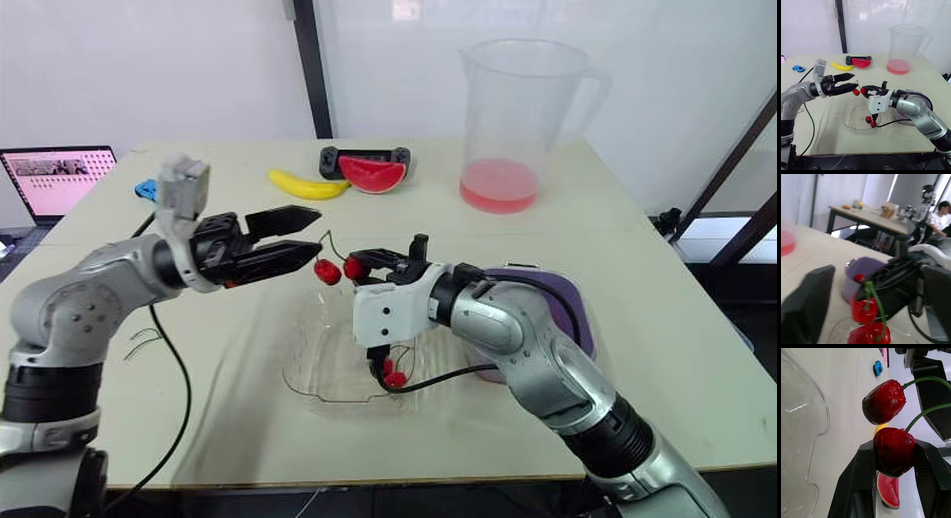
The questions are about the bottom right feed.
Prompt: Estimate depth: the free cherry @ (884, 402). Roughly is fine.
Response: The image puts the free cherry @ (884, 402) at a depth of 8 centimeters.

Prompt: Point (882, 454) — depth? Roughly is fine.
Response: The depth of point (882, 454) is 9 centimeters.

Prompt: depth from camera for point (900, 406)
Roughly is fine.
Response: The camera sees point (900, 406) at a depth of 9 centimeters.

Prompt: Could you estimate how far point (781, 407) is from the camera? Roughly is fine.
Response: The image puts point (781, 407) at a depth of 21 centimeters.

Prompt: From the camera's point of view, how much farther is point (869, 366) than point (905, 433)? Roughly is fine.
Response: Behind point (905, 433), at a greater camera distance, sits point (869, 366), by 45 centimeters.

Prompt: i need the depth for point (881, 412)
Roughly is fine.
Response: Point (881, 412) has a depth from the camera of 9 centimeters.

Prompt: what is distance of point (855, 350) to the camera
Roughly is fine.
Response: As far as I can tell, point (855, 350) is 45 centimeters from the camera.

